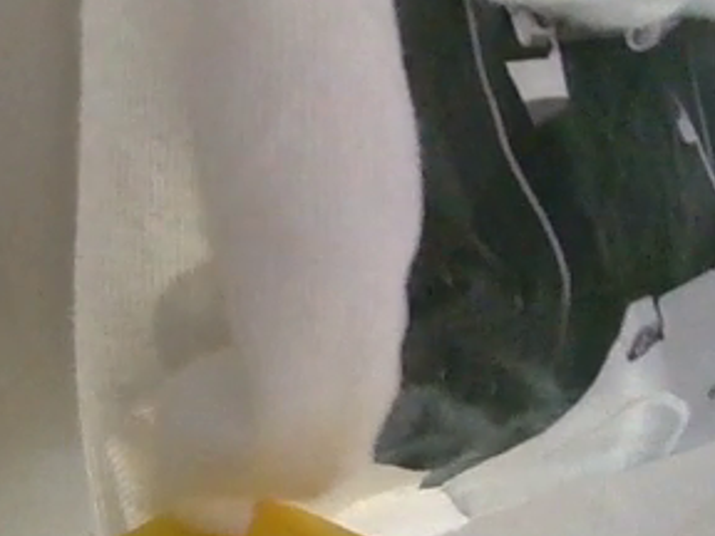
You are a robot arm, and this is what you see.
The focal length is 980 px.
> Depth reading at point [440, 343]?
It's roughly 0.101m from the lens.
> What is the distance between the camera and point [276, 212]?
Looks like 0.088m.
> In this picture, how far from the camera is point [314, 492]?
It's 0.097m away.
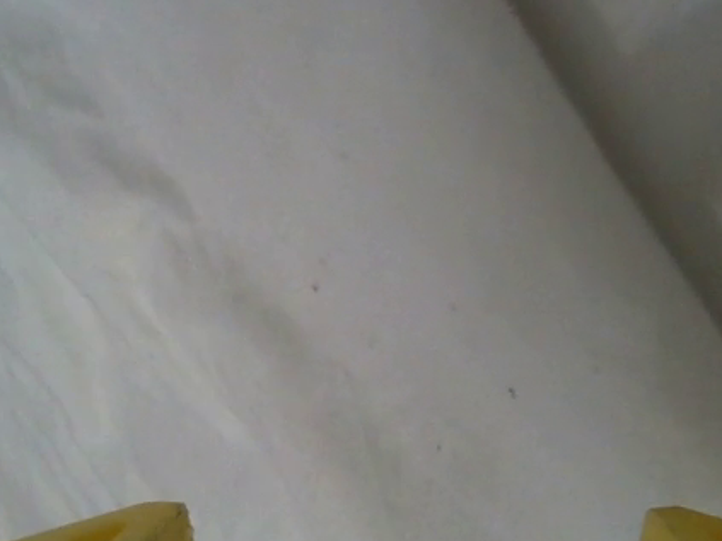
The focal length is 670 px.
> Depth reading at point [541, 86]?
It's roughly 0.108m from the lens.
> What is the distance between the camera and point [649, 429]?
Looks like 0.124m.
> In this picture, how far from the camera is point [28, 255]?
It's 0.274m away.
